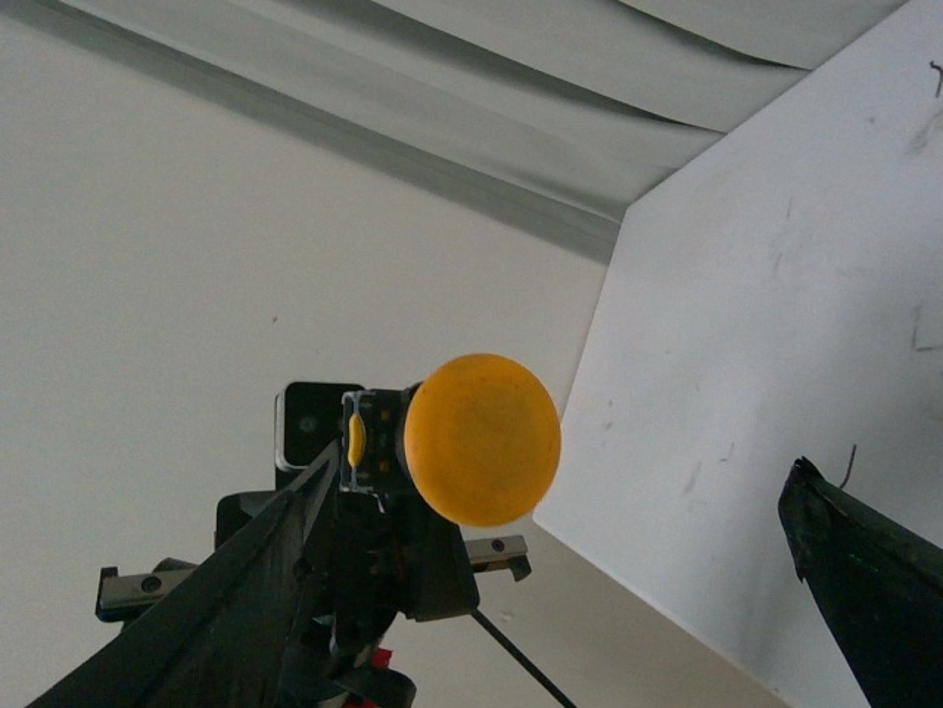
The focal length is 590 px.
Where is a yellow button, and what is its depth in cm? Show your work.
Location: (482, 424)
Edges: (482, 354), (482, 525)
Size in the image = 525 − 354 = 171 px
Actual size ≈ 3.6 cm
Distance = focal length × actual size / size in the image = 590 × 3.6 / 171 = 12.4 cm
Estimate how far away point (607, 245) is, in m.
0.87
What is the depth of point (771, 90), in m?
0.53
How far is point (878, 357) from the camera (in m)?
0.34
